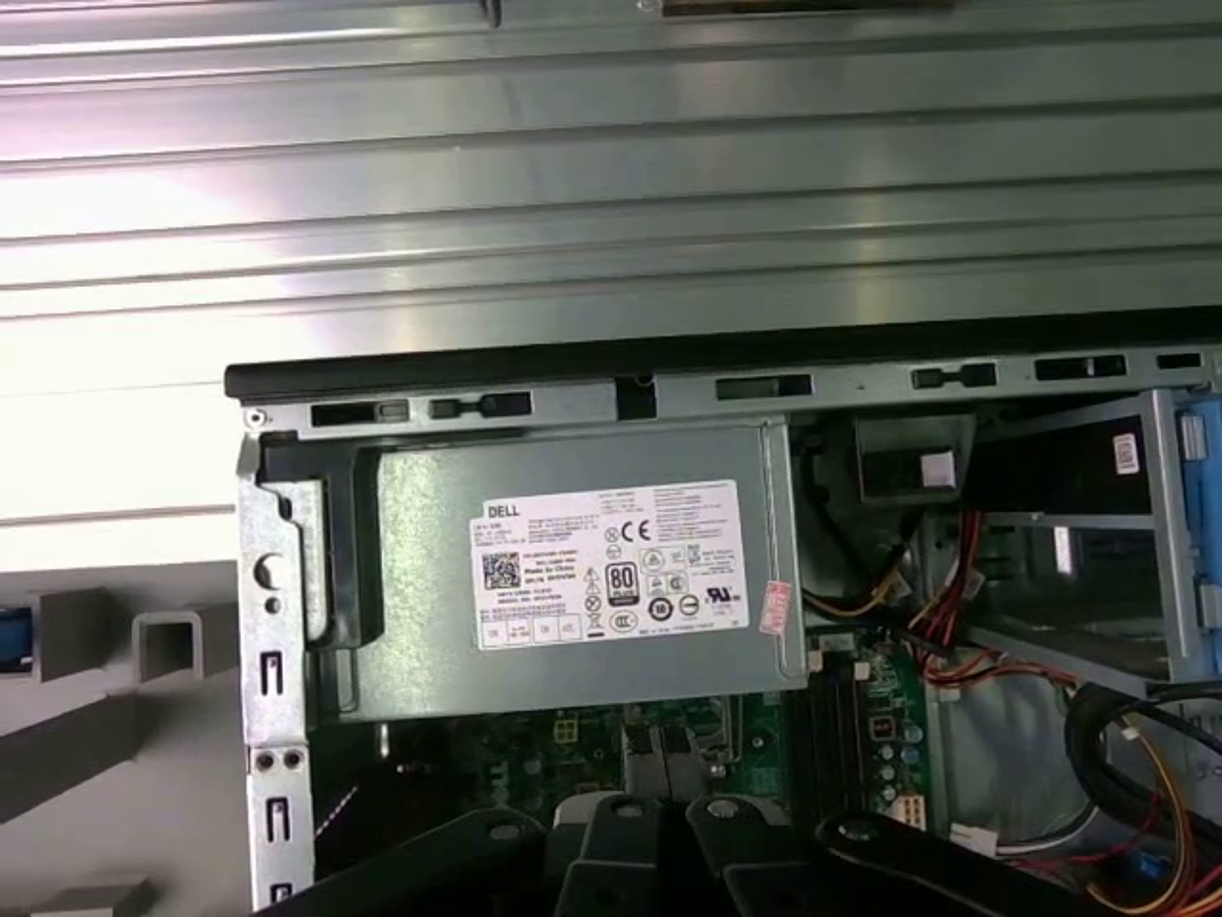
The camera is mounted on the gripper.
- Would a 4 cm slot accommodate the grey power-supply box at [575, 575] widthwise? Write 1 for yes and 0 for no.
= 0
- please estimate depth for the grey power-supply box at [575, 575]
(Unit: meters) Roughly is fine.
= 0.21
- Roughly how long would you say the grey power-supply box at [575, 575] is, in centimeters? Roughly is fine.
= 12
